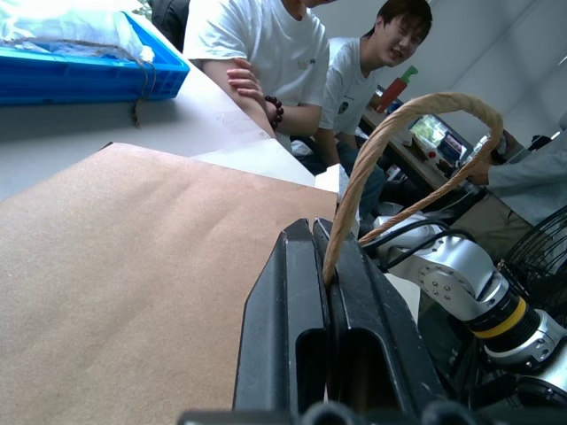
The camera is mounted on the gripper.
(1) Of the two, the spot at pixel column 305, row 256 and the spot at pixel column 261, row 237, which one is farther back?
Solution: spot at pixel column 261, row 237
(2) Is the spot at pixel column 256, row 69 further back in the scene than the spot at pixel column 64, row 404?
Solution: Yes
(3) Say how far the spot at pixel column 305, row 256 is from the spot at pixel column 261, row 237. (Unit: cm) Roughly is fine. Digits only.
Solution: 12
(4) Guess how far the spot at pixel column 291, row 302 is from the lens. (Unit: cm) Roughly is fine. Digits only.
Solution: 6
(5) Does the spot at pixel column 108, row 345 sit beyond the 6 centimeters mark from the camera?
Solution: Yes
